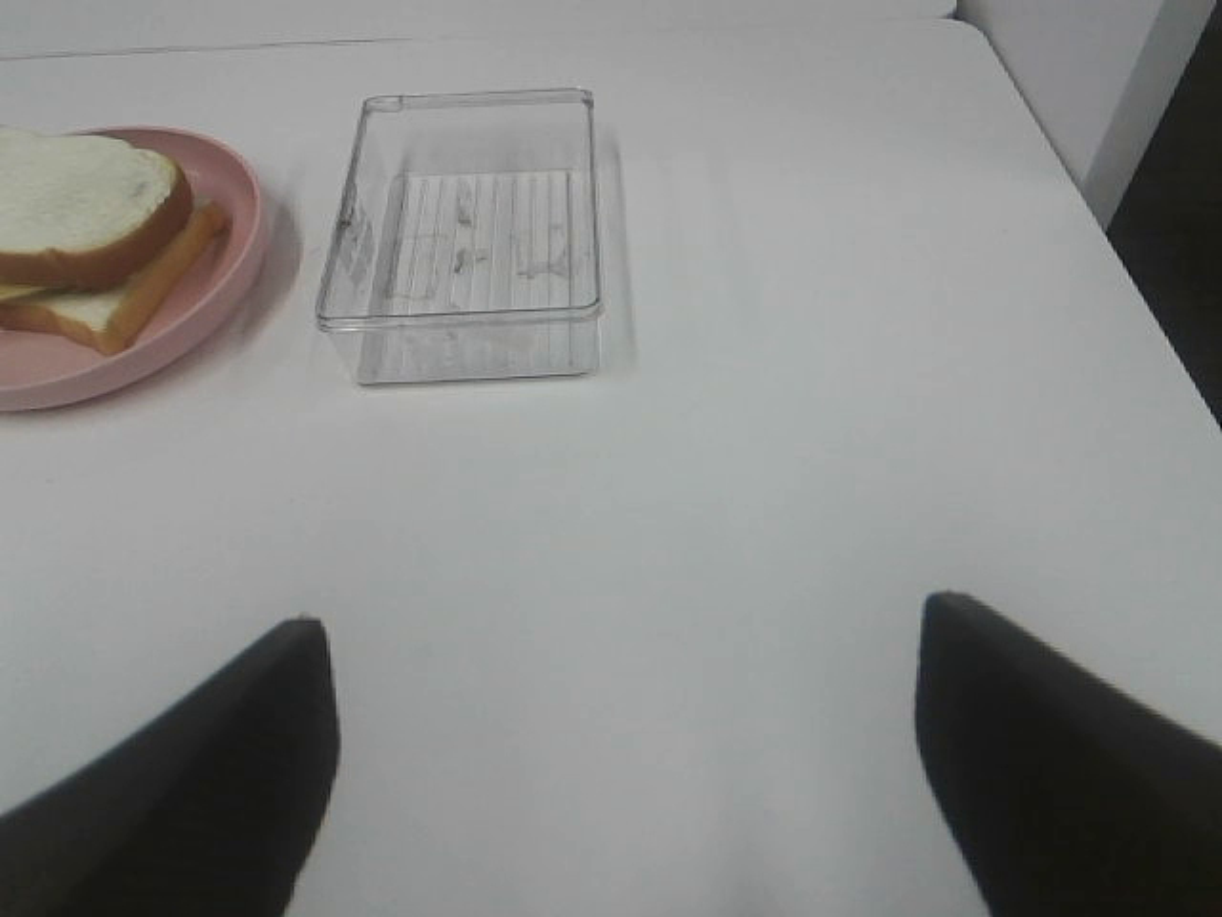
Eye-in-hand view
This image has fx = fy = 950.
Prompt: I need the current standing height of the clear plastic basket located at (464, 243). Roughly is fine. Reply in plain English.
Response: Its top is 4 cm up.

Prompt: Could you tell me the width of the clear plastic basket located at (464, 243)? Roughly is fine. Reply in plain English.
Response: I'd put it at 15 cm.

